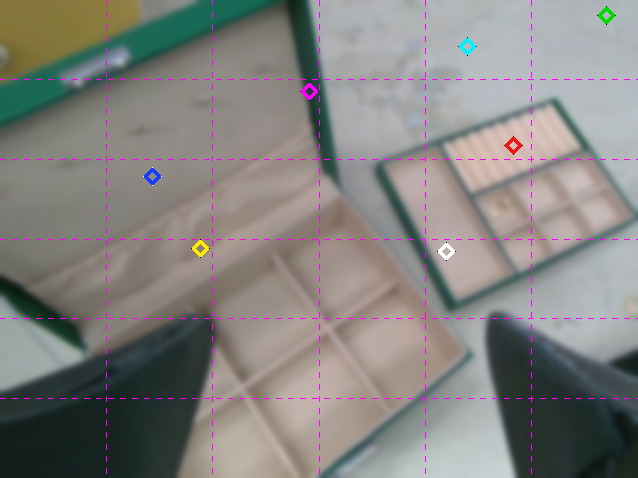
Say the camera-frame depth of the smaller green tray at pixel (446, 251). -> 42.2 cm.
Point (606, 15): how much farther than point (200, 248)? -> 18.3 cm.
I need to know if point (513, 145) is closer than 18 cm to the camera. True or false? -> False.
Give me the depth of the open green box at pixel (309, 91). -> 31.7 cm.
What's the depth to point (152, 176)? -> 29.8 cm.
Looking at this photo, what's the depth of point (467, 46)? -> 52.1 cm.
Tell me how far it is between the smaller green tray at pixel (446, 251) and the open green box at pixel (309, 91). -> 19.9 cm.
